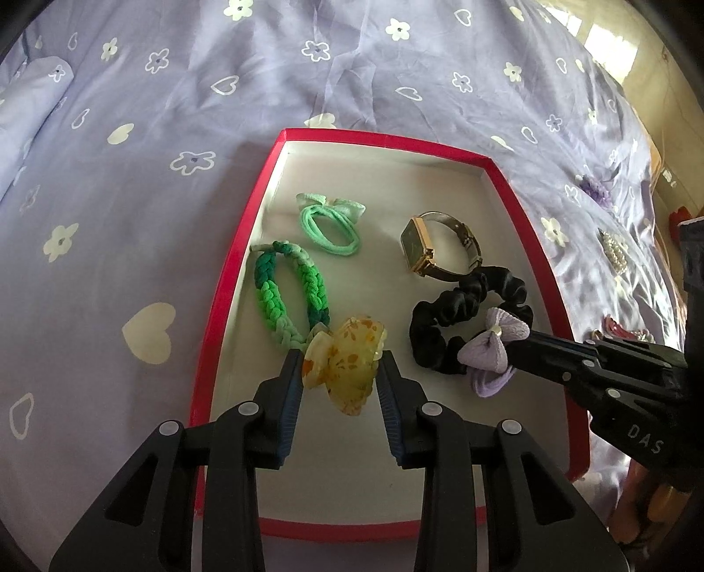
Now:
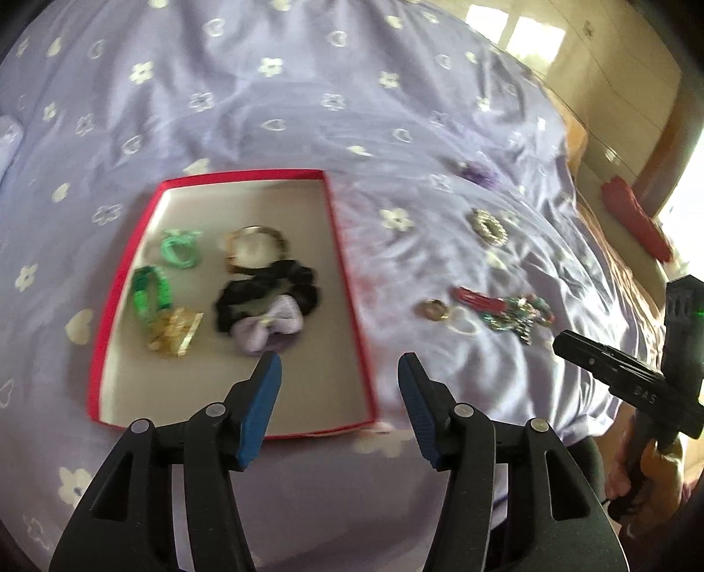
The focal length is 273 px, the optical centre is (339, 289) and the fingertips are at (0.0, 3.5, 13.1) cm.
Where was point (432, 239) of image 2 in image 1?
[584, 259]
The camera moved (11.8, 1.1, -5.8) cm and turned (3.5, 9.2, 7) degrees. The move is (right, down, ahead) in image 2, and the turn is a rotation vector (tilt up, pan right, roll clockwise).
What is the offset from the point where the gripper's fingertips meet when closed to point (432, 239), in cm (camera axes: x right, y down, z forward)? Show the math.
Match in image 1: (584, 259)
Lens distortion: too large to triangulate
Depth by eye: about 31.2 cm
Right of the camera: about 11.2 cm
Down from the camera: about -6.1 cm
From the fingertips = (right, down, depth) - fingertips = (11.2, -6.1, 31.2) - (0.0, 3.5, 13.1) = (11.2, -9.6, 18.1) cm
Would closing now pinch that exact spot? no
